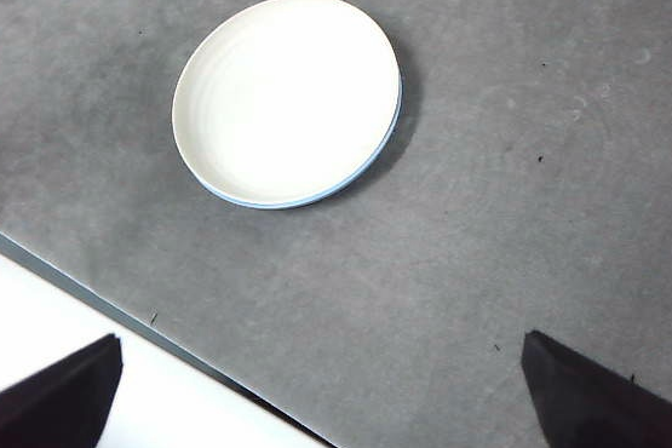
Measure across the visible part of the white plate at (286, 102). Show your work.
Real size ≈ 19.9 cm
Edges: (189, 167), (385, 36)
Size in pixels = √((385 − 189)² + (167 − 36)²) = 236 px
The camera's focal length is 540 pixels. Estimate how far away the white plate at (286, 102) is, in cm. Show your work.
Distance = focal length × real size ÷ size in pixels = 540 × 19.9 ÷ 236 = 45.5 cm
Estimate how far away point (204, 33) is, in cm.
56.7
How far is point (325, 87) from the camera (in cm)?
48.3
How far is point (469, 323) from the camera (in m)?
0.381
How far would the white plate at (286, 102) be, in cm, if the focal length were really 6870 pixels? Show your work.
Distance = focal length × real size ÷ size in pixels = 6870 × 19.9 ÷ 236 = 579.3 cm
